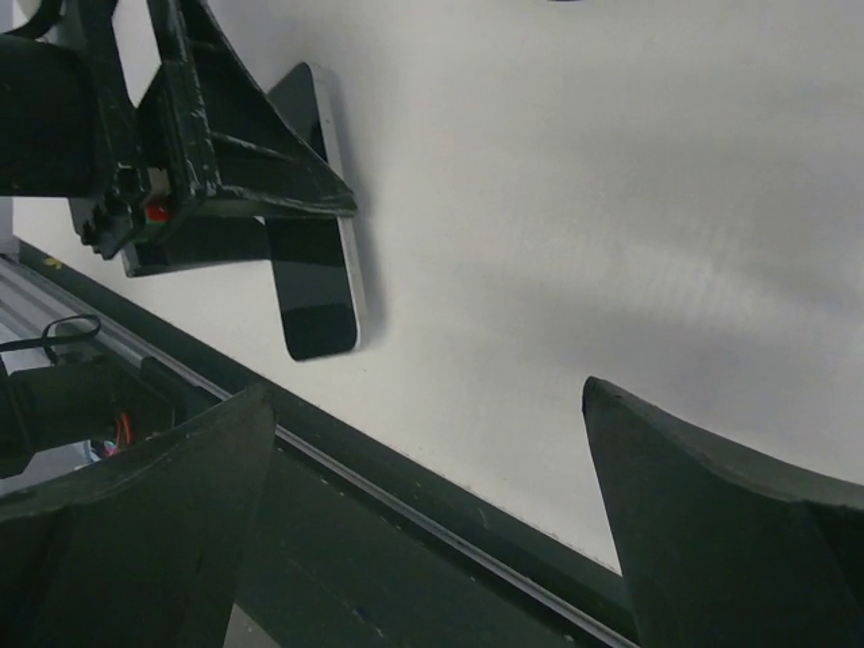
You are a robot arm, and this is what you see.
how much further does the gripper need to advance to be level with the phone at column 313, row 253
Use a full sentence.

Ignoring sideways offset, the phone at column 313, row 253 is ahead of the fingertips along the approach axis by 12.1 cm.

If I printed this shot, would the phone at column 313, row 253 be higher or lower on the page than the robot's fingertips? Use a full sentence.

The phone at column 313, row 253 is higher in the shot.

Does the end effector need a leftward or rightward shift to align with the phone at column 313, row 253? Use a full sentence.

Relative to the gripper, the phone at column 313, row 253 is on the left.

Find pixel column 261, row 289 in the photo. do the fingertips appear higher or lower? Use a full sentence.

In the photo, the fingertips appear lower than pixel column 261, row 289.

